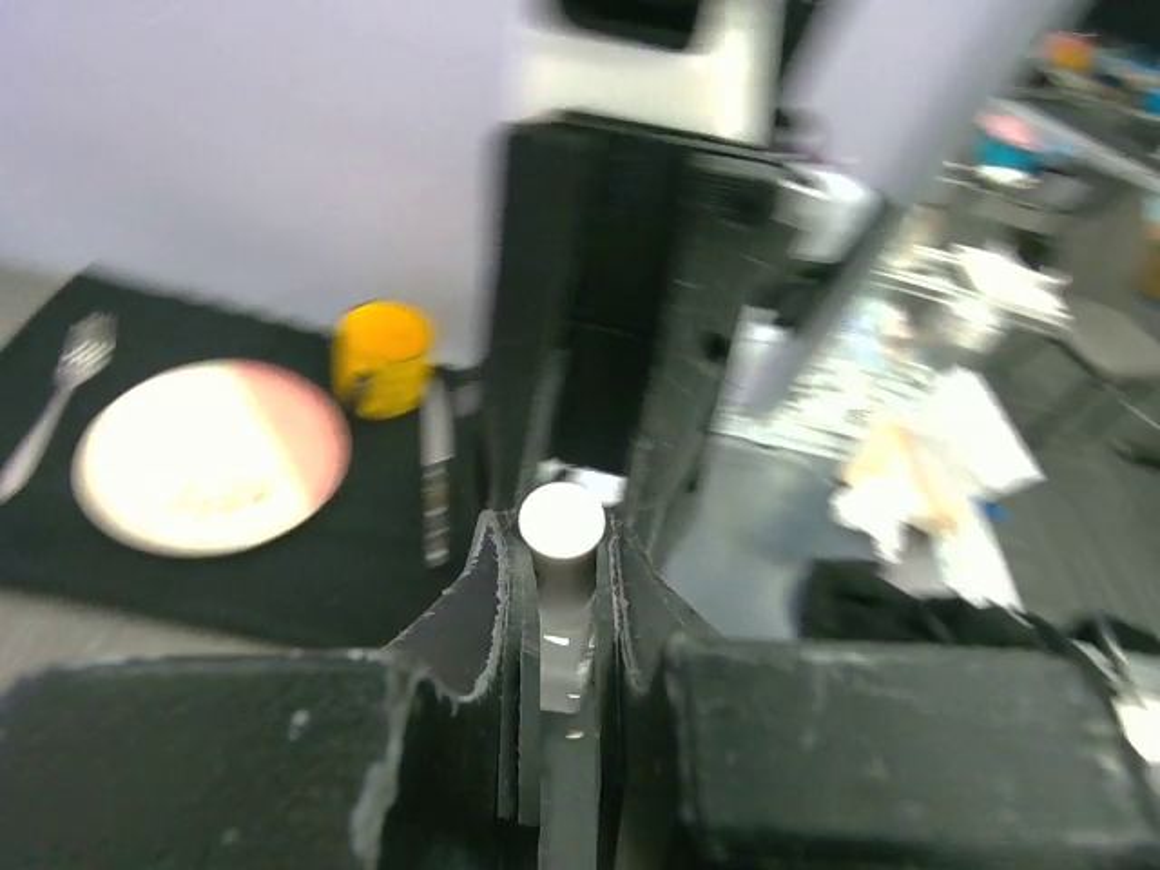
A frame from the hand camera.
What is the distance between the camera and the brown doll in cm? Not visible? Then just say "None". None
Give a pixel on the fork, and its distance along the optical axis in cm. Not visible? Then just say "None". (75, 368), 64.6 centimetres
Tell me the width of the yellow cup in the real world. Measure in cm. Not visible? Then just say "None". about 9.5 centimetres
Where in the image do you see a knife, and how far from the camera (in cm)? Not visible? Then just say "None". (435, 475), 68.3 centimetres
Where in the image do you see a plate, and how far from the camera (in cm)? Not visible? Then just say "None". (209, 454), 62.5 centimetres
